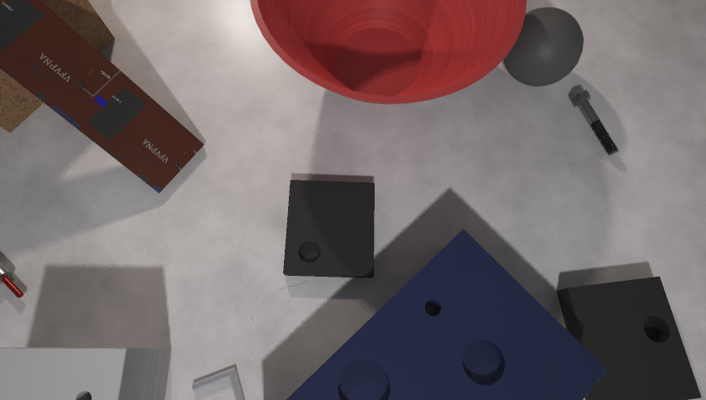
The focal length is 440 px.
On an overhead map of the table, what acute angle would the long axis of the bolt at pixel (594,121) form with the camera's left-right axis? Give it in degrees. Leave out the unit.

69

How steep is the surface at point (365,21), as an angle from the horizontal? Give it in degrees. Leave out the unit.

57

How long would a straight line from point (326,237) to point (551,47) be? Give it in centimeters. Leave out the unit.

20.5

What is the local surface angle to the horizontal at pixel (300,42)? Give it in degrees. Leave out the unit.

58

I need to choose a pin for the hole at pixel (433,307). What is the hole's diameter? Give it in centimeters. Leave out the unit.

0.9

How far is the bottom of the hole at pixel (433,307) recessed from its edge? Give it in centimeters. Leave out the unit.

1.1

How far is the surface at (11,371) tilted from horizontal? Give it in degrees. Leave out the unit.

0

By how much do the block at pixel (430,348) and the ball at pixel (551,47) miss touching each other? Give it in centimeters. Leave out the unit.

13.9

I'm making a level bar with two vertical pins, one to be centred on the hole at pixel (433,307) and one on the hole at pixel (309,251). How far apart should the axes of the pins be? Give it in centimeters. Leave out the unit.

8.3

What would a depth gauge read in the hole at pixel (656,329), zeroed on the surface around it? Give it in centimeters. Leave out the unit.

1.3

